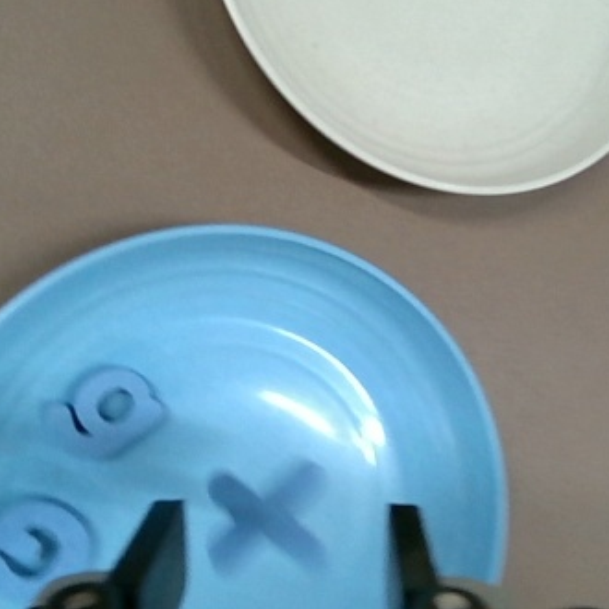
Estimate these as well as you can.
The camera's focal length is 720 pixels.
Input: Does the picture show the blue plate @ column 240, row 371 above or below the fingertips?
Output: above
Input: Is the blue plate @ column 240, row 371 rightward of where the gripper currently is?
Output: no
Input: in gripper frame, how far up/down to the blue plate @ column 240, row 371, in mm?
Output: 27mm up
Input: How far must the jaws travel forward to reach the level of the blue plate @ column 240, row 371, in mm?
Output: about 87mm
